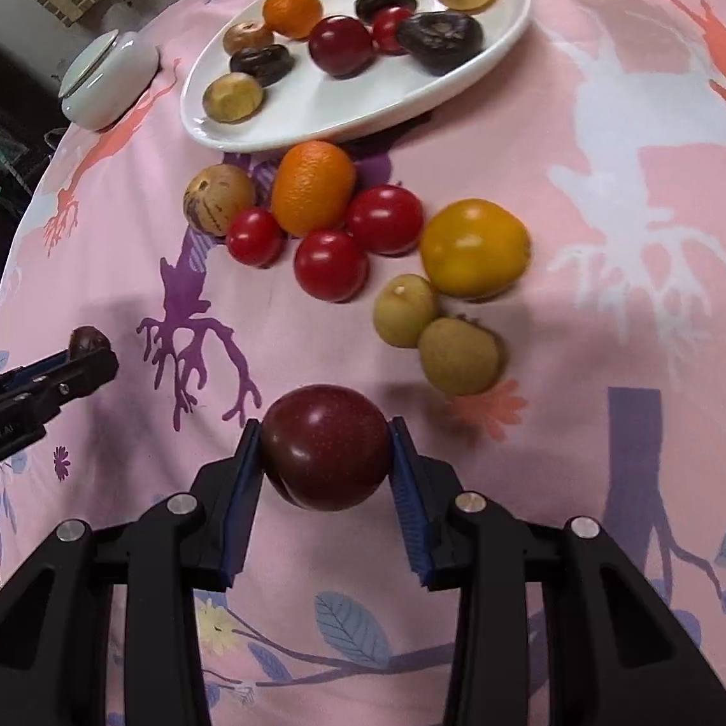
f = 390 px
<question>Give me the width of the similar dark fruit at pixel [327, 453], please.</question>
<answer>Probably around 35 millimeters.</answer>
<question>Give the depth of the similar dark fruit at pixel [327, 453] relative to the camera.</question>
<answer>It's roughly 95 millimeters from the lens.</answer>
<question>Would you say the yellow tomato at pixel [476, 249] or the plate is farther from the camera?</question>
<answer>The plate.</answer>
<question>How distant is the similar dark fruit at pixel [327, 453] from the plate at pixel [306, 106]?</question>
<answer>approx 209 millimeters</answer>
